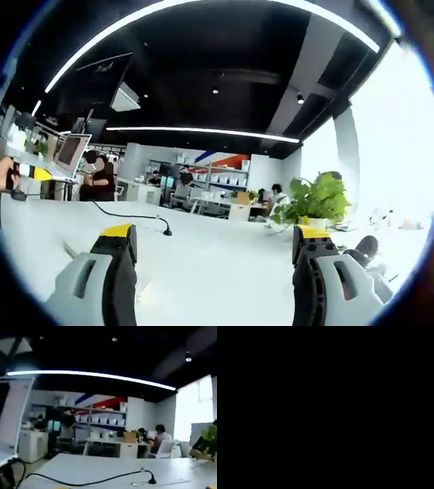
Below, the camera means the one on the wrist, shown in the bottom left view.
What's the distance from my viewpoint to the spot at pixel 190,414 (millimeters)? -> about 3149 millimeters
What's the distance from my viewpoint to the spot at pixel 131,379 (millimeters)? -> about 3808 millimeters
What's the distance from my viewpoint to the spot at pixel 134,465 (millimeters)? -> about 831 millimeters
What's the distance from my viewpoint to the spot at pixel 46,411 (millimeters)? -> about 3603 millimeters
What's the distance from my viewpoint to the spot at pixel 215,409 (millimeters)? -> about 2243 millimeters
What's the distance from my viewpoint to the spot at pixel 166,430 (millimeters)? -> about 4225 millimeters
